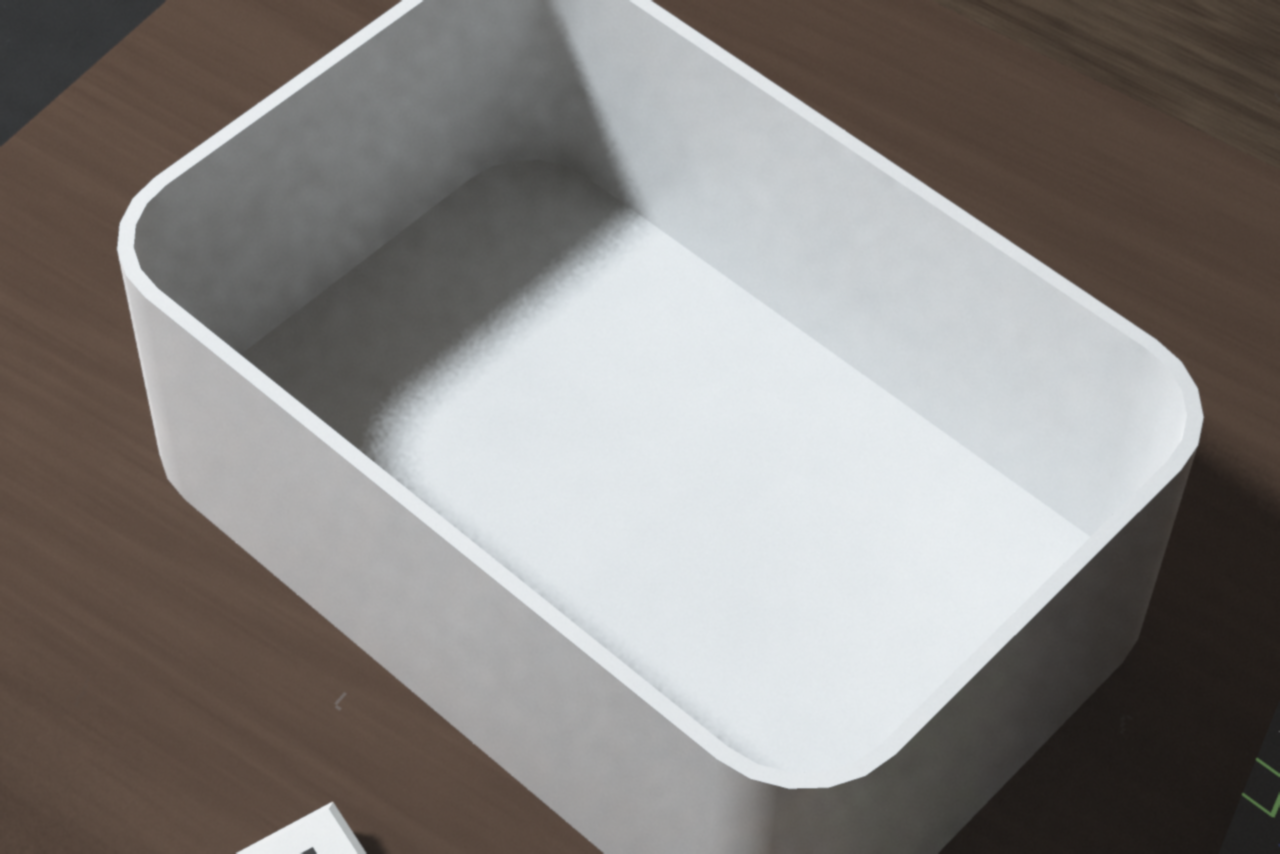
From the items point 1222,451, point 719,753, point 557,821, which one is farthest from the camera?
point 1222,451

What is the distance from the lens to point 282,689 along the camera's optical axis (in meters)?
0.605

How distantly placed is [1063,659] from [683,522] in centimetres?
10.1

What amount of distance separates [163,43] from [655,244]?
146mm

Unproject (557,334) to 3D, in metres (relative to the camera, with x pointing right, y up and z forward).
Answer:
(-0.020, 0.022, 0.661)

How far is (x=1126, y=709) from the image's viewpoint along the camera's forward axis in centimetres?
60.6

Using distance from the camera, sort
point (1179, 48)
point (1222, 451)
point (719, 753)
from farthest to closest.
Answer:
point (1179, 48) > point (1222, 451) > point (719, 753)

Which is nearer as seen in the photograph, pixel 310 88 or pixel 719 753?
pixel 719 753

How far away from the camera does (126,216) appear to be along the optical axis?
0.588 m

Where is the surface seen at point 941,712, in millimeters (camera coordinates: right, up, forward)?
(57, -54, 521)

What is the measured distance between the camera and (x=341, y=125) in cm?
63.2

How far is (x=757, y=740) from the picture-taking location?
59.6cm

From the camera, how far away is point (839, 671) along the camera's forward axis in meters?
0.606

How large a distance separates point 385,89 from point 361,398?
73mm

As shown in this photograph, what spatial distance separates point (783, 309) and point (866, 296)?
0.034m

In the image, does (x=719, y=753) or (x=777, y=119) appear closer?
(x=719, y=753)

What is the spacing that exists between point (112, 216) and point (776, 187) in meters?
0.171

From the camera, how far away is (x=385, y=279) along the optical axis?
67.1cm

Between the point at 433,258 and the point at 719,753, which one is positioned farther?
the point at 433,258

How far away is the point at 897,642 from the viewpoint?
61.1 cm

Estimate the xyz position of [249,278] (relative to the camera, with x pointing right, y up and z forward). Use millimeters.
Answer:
(-91, 35, 640)

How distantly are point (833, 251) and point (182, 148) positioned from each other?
0.176 metres

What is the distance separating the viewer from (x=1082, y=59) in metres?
0.959
